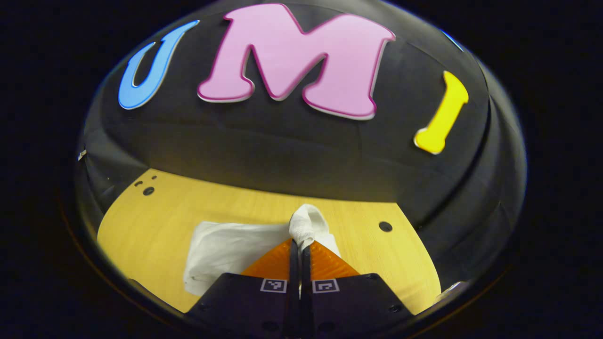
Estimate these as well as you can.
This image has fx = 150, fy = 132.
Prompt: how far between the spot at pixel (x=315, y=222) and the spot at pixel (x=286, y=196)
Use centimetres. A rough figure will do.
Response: About 32 cm apart.

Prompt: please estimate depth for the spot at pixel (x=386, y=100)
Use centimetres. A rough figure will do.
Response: Depth: 23 cm.

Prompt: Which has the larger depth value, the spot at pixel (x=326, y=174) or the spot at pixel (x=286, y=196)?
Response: The spot at pixel (x=286, y=196) sits farther back.

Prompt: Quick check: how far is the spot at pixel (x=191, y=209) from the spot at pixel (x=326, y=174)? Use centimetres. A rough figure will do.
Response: Estimated: 42 cm.

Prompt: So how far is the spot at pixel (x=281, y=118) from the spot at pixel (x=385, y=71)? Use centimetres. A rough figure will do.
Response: It comes to 24 cm.

